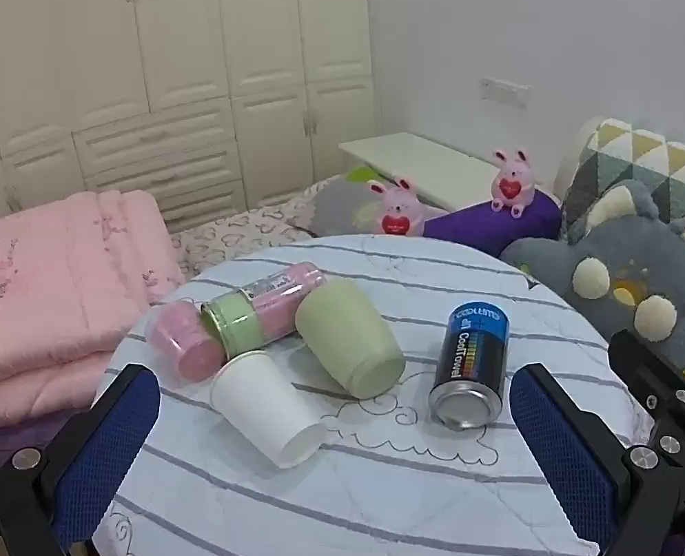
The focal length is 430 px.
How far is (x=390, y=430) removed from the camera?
14.07 inches

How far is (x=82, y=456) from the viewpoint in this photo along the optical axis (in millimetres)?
70

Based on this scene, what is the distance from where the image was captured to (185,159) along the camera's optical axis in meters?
1.90

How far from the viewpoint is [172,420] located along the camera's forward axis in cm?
37.1

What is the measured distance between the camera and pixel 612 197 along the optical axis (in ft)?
2.72

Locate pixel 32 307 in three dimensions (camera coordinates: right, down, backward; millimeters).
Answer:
(-711, 83, -790)

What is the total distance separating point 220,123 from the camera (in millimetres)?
1899

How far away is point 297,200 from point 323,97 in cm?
71.0

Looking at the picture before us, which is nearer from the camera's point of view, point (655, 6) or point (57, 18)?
point (655, 6)

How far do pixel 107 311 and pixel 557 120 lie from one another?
141.3 cm

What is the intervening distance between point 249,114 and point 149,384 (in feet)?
6.75

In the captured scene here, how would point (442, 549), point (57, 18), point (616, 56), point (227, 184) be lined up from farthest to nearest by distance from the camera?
1. point (227, 184)
2. point (57, 18)
3. point (616, 56)
4. point (442, 549)

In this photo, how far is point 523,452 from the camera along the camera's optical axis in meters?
0.32

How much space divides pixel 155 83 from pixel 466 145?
1.42 meters

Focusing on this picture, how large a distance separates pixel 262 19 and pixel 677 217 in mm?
1872

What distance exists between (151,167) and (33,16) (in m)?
0.97

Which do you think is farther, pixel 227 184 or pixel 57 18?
pixel 227 184

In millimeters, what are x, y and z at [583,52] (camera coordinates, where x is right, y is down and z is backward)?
(740, -666, -1003)

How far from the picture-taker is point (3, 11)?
112.4 cm

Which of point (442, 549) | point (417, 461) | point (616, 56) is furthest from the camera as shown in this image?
point (616, 56)

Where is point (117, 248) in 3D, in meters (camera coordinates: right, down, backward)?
(-0.635, -0.075, -1.082)

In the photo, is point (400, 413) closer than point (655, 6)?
Yes

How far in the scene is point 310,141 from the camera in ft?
7.09
